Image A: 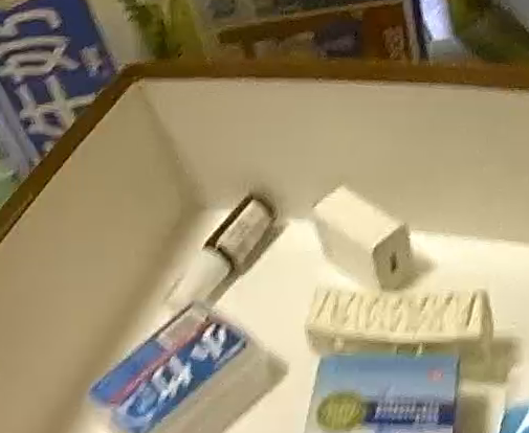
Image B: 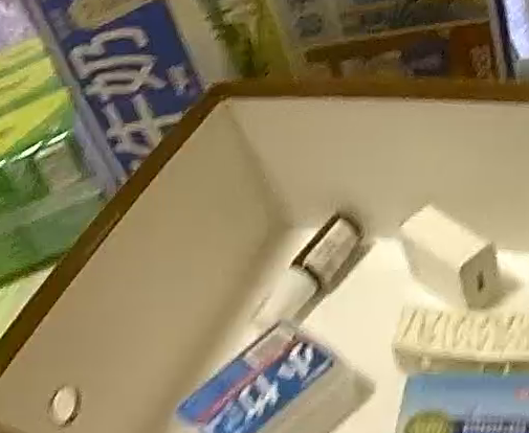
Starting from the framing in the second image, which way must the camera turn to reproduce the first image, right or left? right
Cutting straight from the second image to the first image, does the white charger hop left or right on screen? left
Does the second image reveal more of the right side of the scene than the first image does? no
